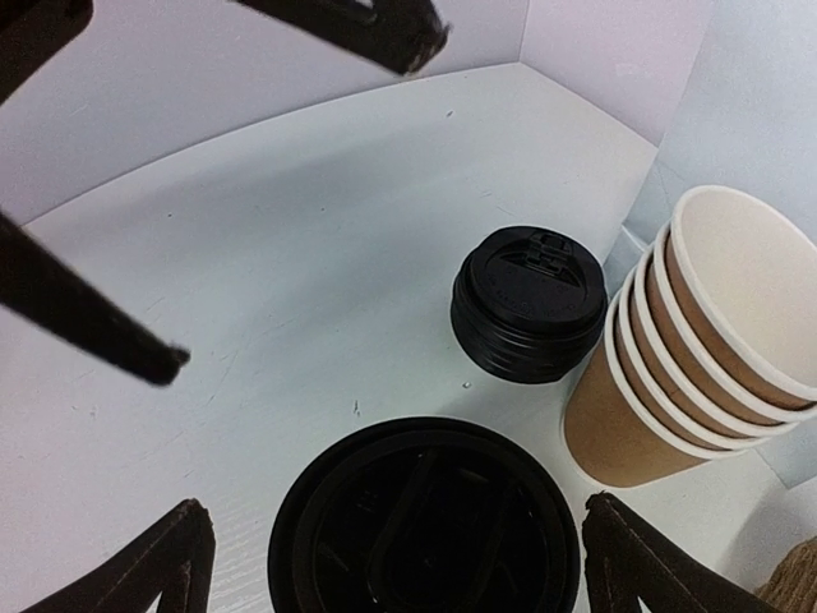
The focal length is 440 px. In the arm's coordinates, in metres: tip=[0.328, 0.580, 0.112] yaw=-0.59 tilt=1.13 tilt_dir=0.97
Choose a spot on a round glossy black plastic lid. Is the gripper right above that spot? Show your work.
Round glossy black plastic lid: pixel (424, 514)
Spot straight below the gripper: (395, 536)
Offset right in the image ≈ 0.007 m
Offset up in the image ≈ 0.007 m
Image right, in the arm's axes = (cos(yaw), sin(yaw)) = (cos(-0.59), sin(-0.59)) = (0.831, -0.556)
Image up, in the arm's axes = (-sin(yaw), cos(yaw)) = (0.556, 0.831)
Move = offset right * image right + offset up * image up = 0.007 * (0.831, -0.556) + 0.007 * (0.556, 0.831) = (0.010, 0.002) m
Goal = tip + move = (0.328, 0.580) + (0.010, 0.002) = (0.338, 0.582) m
Length of the move = sqrt(0.010^2 + 0.002^2) = 0.010 m
Lined up (within 0.02 m)? 0.010 < 0.02, so yes
